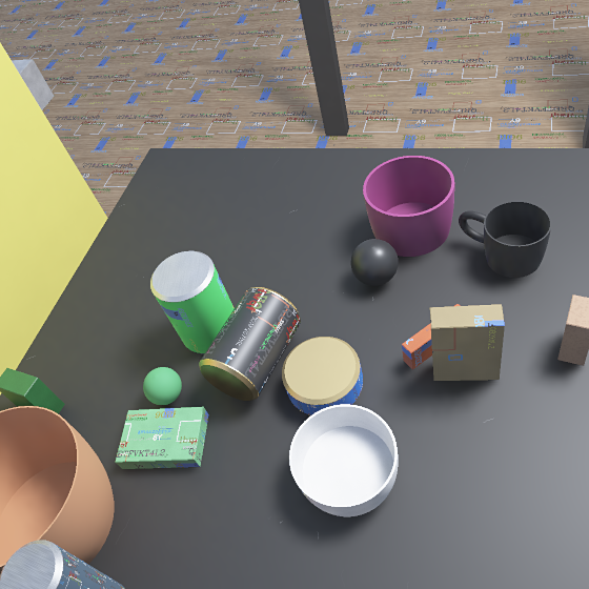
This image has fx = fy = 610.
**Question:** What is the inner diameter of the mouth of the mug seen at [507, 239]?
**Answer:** 7 centimetres

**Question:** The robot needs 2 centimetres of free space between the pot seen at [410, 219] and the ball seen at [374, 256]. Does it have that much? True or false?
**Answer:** false

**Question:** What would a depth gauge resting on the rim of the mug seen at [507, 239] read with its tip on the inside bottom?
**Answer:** 5 centimetres

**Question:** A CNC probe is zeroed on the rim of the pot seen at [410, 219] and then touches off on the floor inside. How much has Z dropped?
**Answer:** 7 centimetres

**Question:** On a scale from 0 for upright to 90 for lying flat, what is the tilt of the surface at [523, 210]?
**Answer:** 1°

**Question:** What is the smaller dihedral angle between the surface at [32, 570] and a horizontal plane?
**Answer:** 0°

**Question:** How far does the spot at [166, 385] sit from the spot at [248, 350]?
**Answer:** 11 centimetres

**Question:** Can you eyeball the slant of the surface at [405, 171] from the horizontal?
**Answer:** 88°

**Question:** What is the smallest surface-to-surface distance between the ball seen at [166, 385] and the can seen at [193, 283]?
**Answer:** 4 centimetres

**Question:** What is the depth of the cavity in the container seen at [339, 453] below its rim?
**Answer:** 4 centimetres

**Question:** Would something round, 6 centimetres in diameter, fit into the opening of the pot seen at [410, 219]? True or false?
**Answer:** true

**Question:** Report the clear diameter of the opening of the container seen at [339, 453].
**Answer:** 10 centimetres

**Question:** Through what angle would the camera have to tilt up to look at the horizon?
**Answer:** 49°

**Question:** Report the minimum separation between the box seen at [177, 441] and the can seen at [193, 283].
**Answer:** 8 centimetres

